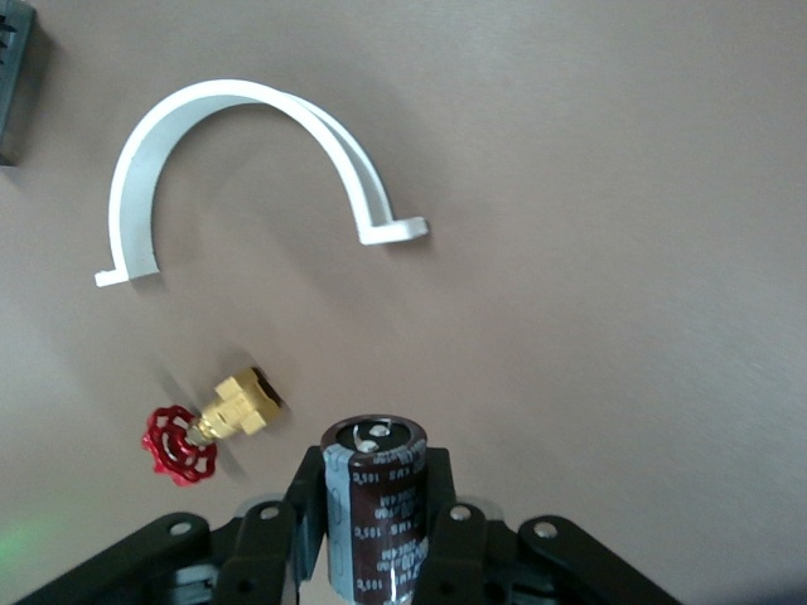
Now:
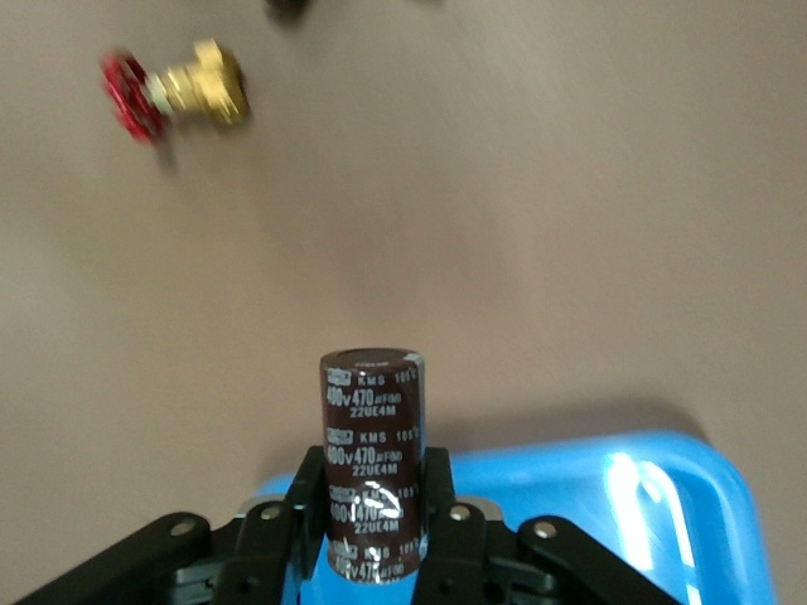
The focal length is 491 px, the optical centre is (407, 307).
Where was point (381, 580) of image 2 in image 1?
moved
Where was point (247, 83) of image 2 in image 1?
[273, 382]
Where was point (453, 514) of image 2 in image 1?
on the gripper
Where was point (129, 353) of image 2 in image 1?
out of view
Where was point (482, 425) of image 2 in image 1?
out of view
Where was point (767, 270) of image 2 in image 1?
out of view
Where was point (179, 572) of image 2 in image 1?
on the gripper
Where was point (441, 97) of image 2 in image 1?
[475, 348]
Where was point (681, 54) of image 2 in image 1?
[732, 237]
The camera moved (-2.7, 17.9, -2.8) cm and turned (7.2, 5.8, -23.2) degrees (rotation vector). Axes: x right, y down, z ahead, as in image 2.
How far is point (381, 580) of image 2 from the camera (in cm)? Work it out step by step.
In image 1: it moved, so can't triangulate
Depth by eye ≈ 12.9 cm
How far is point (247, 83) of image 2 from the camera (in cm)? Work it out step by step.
In image 1: (273, 382)
Lens distortion: small
Corrected for the turn = (273, 382) rotated by (-7.2, -5.8, 23.2) degrees = (183, 376)
Disparity in y = 376 - 83 = 293 px
Pixels from centre = 376 - 307 = 69 px
Depth = (focal length * move down - pixels from centre * move ahead) / disparity = (491 * 17.9 - 69 * (-2.8)) / 293 = (8788.9 - (-193.2)) / 293 = 8982.1 / 293 = 30.7 cm
